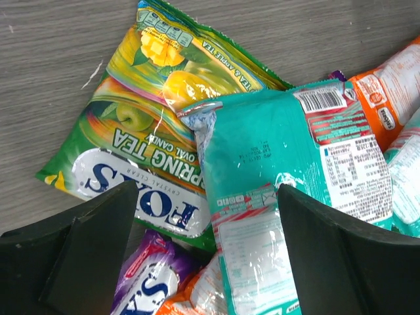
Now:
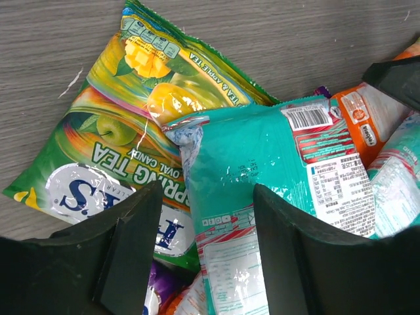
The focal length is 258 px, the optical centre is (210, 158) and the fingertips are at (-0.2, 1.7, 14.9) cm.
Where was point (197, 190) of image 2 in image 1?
[211, 172]
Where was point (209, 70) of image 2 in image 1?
[221, 57]
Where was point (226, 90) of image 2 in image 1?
[239, 76]
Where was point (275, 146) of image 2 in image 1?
[288, 128]
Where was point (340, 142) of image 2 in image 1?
[355, 124]
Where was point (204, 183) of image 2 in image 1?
[218, 165]
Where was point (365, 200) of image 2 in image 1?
[381, 182]
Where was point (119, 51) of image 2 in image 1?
[136, 42]
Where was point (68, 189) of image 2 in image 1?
[92, 172]
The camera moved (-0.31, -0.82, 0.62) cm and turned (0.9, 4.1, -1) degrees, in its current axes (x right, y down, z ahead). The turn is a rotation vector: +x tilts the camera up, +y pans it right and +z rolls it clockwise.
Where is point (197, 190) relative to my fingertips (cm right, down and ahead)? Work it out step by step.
Same point in image 1: (211, 172)
Lens distortion: small
Without the rotation = (211, 172) rotated by (-0.9, -4.1, 1) degrees = (192, 176)
Parallax in y = 176 - 190 = -14 px
Pixels from centre = 176 - 158 = 18 px
Depth = (focal length × move down - pixels from centre × move ahead) / parallax = (258 × (-0.82) - 18 × 0.62) / (-14) = (-211.56 - 11.16) / (-14) = -222.72 / (-14) = 15.9 cm
Right of the camera = (x - centre x) × depth / focal length = (197 - 210) × 15.9 / 258 = -0.8 cm
Down from the camera = (y - centre y) × depth / focal length = (190 - 158) × 15.9 / 258 = 2.0 cm
From the fingertips = (right, down, depth) - fingertips = (-0.8, 2.0, 15.9) - (-0.2, 1.7, 14.9) = (-0.6, 0.3, 1.0) cm
If I closed now, would that point be between the fingertips? yes
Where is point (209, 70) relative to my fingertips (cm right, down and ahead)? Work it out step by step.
Same point in image 1: (221, 57)
Lens distortion: small
Without the rotation = (221, 57) rotated by (-0.9, -4.1, 1) degrees = (204, 62)
Parallax in y = 62 - 70 = -8 px, too small to triangulate
Estimated depth ≈ 18.0 cm
Right of the camera = (x - centre x) × depth / focal length = (209 - 210) × 18.0 / 258 = -0.1 cm
Down from the camera = (y - centre y) × depth / focal length = (70 - 158) × 18.0 / 258 = -6.1 cm
From the fingertips = (right, down, depth) - fingertips = (-0.1, -6.1, 18.0) - (-0.2, 1.7, 14.9) = (0.1, -7.8, 3.1) cm
If I closed now, would that point be between the fingertips? no
